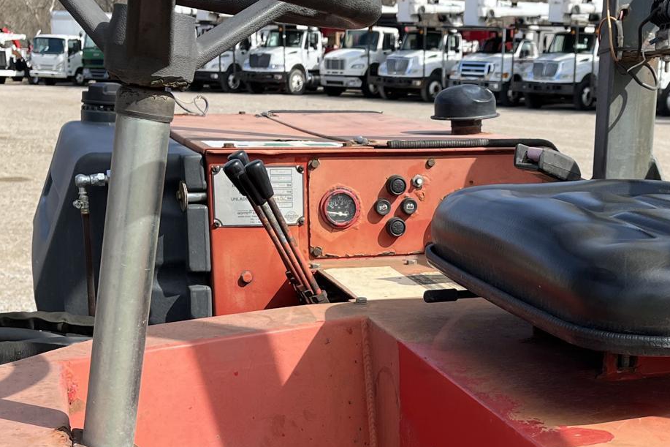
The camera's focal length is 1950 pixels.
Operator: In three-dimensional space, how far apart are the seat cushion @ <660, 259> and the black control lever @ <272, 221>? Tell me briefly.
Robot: My estimate is 2.7 ft.
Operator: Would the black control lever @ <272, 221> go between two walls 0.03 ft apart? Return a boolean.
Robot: False
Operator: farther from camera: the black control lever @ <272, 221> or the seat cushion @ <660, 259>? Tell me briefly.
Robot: Farther: the black control lever
